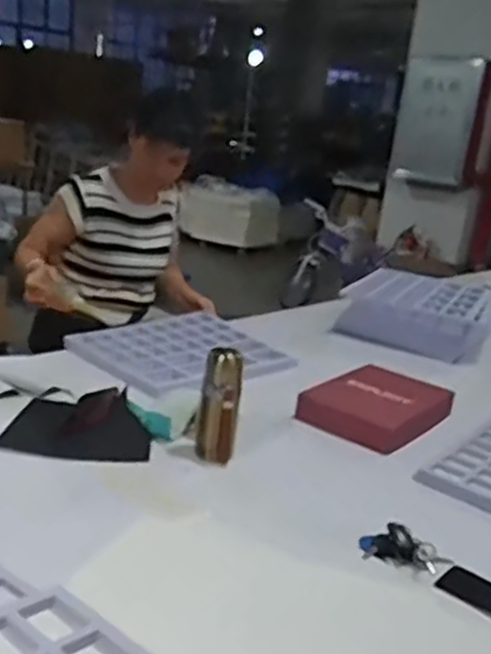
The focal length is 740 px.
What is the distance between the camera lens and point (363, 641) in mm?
975

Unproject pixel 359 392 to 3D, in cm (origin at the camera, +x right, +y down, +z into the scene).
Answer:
(24.3, 14.1, 158.2)

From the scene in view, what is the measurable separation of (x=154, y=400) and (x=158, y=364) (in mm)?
190

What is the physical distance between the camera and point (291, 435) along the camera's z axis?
57.27 inches

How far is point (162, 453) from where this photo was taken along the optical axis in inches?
50.83

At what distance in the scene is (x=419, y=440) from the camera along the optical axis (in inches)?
55.76

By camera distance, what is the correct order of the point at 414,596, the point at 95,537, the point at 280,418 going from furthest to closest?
1. the point at 280,418
2. the point at 95,537
3. the point at 414,596

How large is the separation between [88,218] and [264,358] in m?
0.619

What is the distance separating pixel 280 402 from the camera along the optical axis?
1576 millimetres

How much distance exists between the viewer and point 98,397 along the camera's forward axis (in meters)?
1.443

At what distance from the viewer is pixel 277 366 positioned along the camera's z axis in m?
1.743

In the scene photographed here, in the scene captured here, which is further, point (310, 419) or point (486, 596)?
point (310, 419)

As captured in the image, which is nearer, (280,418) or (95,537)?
(95,537)

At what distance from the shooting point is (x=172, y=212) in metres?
2.264

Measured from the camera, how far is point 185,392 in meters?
1.512

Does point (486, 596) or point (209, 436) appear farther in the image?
point (209, 436)

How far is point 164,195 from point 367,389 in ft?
3.121

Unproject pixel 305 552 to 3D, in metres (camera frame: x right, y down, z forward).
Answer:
(0.087, 0.326, 1.047)

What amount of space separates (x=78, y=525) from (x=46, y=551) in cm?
9.0

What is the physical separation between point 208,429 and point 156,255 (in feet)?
3.180

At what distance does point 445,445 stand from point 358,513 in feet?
0.866

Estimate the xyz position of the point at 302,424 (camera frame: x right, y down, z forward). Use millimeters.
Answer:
(116, 200, 1503)

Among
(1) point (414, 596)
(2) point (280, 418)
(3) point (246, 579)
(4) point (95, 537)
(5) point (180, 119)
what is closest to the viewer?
(1) point (414, 596)
